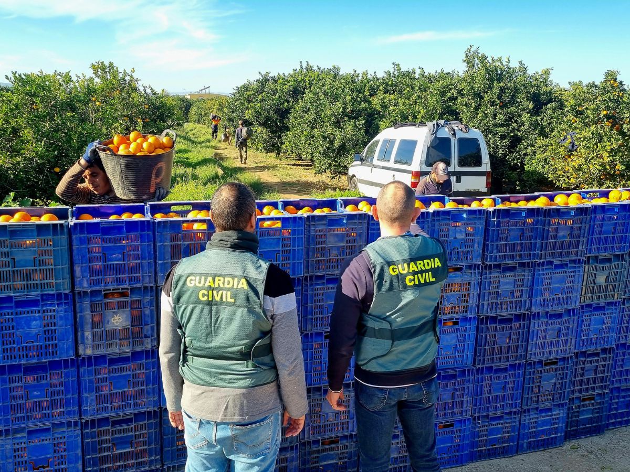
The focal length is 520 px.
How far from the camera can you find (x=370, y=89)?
23.2m

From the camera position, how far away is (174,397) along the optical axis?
2695 millimetres

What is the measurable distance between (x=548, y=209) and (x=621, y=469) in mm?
2140

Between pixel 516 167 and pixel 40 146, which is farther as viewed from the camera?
pixel 516 167

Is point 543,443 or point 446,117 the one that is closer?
point 543,443

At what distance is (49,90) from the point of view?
970 centimetres

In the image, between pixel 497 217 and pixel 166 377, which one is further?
pixel 497 217

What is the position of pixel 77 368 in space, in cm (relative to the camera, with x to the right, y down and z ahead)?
(-145, 81, 317)

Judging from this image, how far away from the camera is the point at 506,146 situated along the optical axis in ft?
51.6

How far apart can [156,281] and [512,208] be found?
2648mm

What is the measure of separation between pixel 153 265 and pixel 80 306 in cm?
48

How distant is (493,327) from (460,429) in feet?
2.82

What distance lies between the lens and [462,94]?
17.4 m

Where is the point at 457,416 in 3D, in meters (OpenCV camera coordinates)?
(1.12, 1.43, 4.07)

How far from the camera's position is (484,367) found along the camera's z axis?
4086mm

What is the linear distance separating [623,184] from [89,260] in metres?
12.5

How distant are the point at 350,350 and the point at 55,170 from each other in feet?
25.3

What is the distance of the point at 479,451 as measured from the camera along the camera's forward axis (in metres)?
4.21

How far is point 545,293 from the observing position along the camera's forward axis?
4180mm

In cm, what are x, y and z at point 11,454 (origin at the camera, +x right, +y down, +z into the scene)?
(-183, 132, 311)

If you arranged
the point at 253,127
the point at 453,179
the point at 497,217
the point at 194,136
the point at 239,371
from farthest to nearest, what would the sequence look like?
1. the point at 194,136
2. the point at 253,127
3. the point at 453,179
4. the point at 497,217
5. the point at 239,371

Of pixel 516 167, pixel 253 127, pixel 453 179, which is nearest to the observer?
pixel 453 179

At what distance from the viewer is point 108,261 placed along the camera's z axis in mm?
3135
